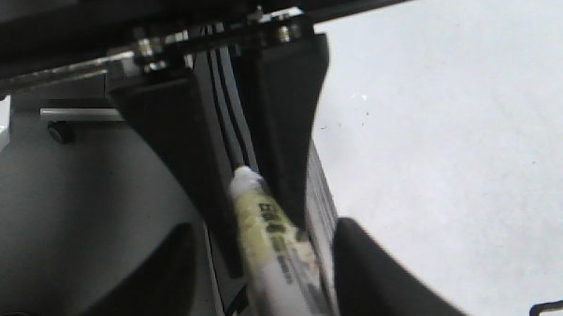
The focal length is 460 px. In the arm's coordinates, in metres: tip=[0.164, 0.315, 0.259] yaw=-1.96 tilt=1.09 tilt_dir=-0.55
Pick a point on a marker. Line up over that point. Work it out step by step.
Marker: pixel (285, 294)
Where the gripper would land: (266, 260)
Offset right in the picture: about 0.003 m
Offset up in the picture: about -0.012 m
Picture right, in the arm's axes = (cos(yaw), sin(yaw)) = (cos(-1.96), sin(-1.96)) = (-0.379, -0.925)
Picture up, in the arm's axes = (-sin(yaw), cos(yaw)) = (0.925, -0.379)
Move = offset right * picture right + offset up * picture up = 0.003 * (-0.379, -0.925) + (-0.012) * (0.925, -0.379) = (-0.012, 0.002) m
New position = tip + move = (0.164, 0.315) + (-0.012, 0.002) = (0.152, 0.317) m
Length of the move = sqrt((-0.012)^2 + 0.002^2) = 0.012 m
Lined up before the move (within 0.02 m)? 0.012 < 0.02, so yes
